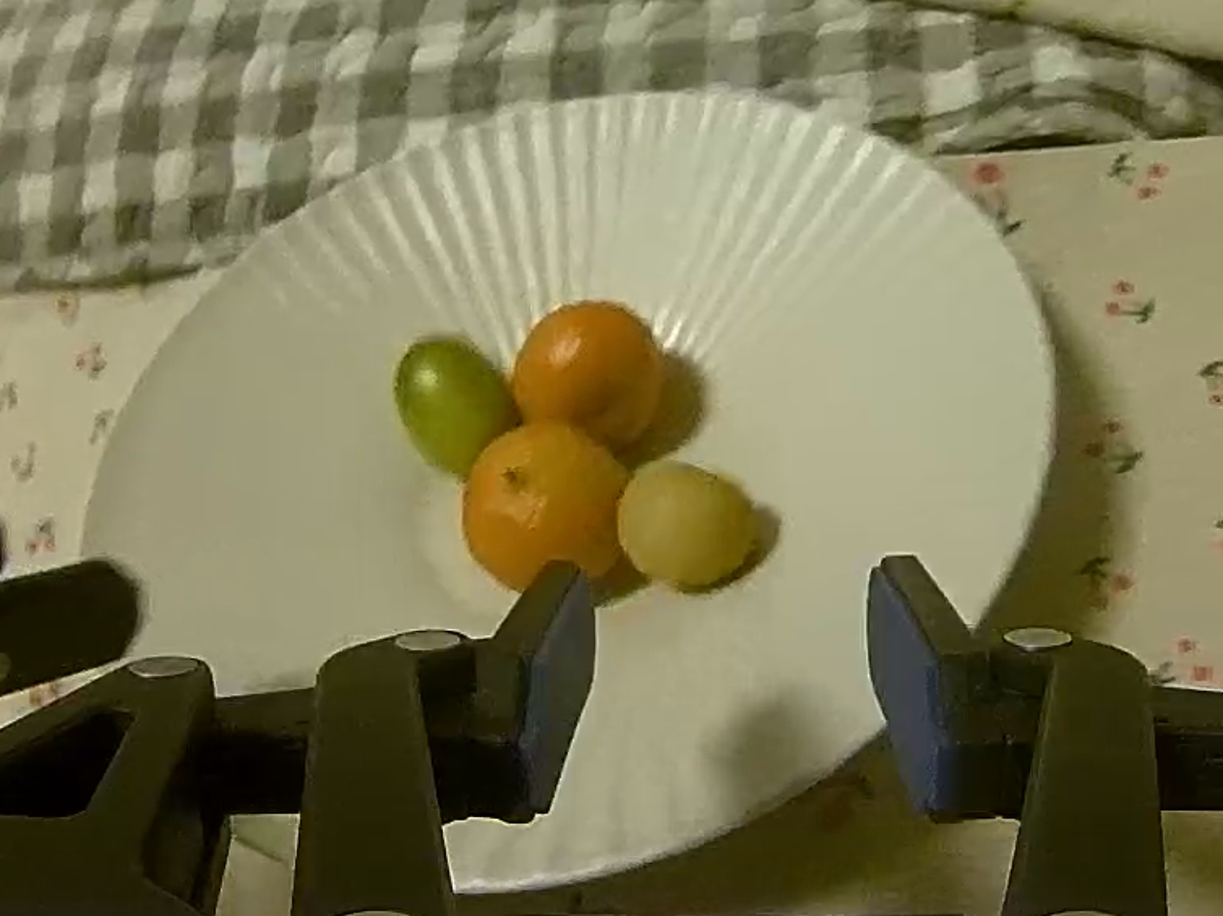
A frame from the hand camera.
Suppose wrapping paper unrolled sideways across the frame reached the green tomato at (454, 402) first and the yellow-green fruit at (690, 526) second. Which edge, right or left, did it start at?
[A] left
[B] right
A
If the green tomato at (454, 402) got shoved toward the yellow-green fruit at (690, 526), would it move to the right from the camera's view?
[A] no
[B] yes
B
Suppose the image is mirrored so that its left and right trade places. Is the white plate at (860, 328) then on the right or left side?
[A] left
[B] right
A
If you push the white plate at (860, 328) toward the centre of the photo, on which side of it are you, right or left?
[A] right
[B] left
A
